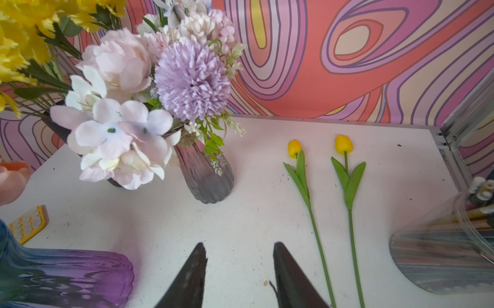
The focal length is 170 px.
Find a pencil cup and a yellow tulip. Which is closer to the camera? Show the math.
Pencil cup: pixel (441, 249), depth ≈ 20.1 cm
Yellow tulip: pixel (343, 142), depth ≈ 40.5 cm
Depths: 20.1 < 40.5
Closer: pencil cup
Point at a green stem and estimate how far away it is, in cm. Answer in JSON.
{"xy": [352, 239], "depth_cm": 30.5}
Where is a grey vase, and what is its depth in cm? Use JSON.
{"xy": [210, 186], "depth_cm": 35.3}
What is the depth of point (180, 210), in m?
0.398
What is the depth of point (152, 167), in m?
0.137
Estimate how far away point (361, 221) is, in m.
0.321
